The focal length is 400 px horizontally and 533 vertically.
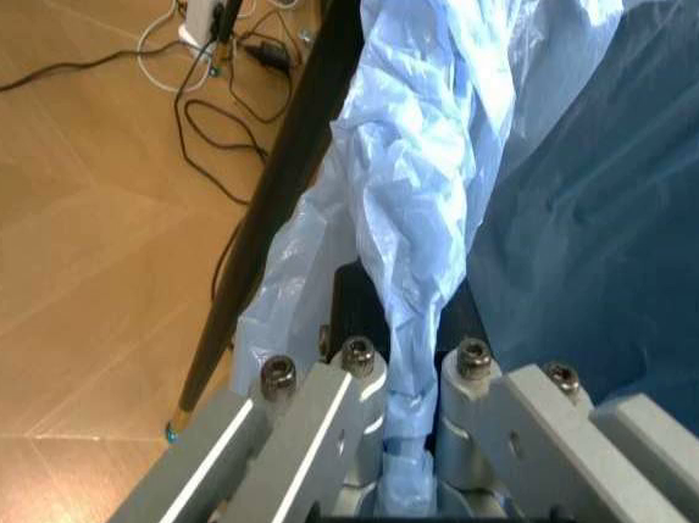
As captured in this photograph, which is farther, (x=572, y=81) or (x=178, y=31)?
(x=178, y=31)

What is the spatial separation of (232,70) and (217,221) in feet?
1.370

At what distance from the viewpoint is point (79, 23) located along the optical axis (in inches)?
39.41

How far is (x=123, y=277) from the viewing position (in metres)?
0.801

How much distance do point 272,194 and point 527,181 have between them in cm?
28.1

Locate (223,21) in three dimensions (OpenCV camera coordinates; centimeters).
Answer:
(-32.9, -47.2, 104.1)

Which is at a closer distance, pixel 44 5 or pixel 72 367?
pixel 72 367

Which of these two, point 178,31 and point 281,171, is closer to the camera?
point 281,171

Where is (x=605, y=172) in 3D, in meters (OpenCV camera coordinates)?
(0.109, -0.028, 0.164)

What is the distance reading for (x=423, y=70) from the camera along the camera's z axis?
8.7cm

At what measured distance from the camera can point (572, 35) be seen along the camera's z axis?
12.3 centimetres

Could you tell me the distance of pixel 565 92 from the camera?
0.135 meters

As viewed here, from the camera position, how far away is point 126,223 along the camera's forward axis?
84.8 centimetres

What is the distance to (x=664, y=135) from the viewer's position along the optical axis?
0.152 meters

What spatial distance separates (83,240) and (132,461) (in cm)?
34.5

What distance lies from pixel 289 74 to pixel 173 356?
78.6 centimetres

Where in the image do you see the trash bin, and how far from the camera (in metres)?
(608,241), 0.175 metres

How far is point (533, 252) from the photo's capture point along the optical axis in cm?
18.5
